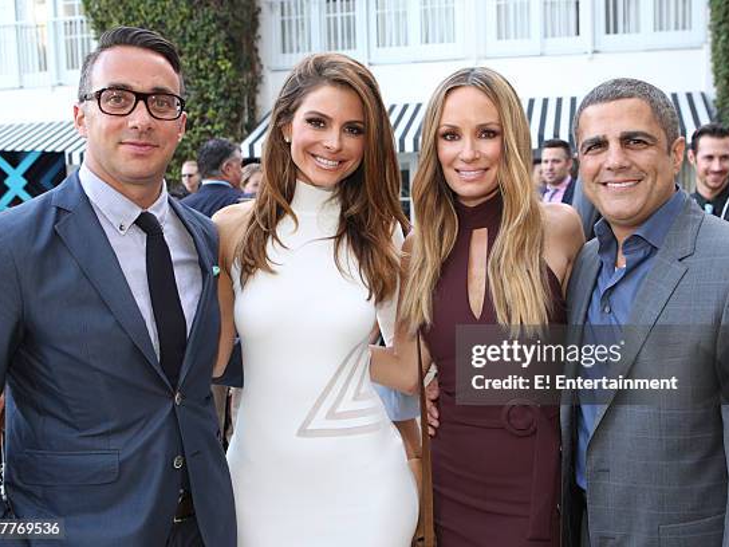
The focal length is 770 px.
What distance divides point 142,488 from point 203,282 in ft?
1.95

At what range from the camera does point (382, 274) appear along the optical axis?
8.71ft

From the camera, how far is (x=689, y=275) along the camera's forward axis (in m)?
1.92

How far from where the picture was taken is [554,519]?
2374 millimetres

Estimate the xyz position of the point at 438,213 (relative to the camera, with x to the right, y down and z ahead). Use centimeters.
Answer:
(26, -21, 272)

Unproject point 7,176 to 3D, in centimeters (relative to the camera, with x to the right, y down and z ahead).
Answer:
(-416, -113, 907)

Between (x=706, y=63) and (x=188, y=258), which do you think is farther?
(x=706, y=63)

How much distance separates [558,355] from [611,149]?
67cm

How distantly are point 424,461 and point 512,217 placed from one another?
85 centimetres

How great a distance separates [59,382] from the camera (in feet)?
6.18

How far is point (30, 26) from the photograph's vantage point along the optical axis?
1476 cm

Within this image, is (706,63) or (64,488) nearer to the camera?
(64,488)

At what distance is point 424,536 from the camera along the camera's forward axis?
2.51m

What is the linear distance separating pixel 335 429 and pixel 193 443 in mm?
534

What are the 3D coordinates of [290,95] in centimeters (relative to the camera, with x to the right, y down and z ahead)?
(-26, -62, 269)

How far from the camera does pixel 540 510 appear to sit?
92.8 inches

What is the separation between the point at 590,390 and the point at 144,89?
150cm

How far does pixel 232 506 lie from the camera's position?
2277 mm

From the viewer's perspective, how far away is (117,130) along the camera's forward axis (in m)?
2.07

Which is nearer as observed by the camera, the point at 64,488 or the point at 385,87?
the point at 64,488

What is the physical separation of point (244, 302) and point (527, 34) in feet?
34.9

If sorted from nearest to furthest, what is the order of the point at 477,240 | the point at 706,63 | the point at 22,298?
1. the point at 22,298
2. the point at 477,240
3. the point at 706,63

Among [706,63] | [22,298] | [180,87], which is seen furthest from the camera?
[706,63]
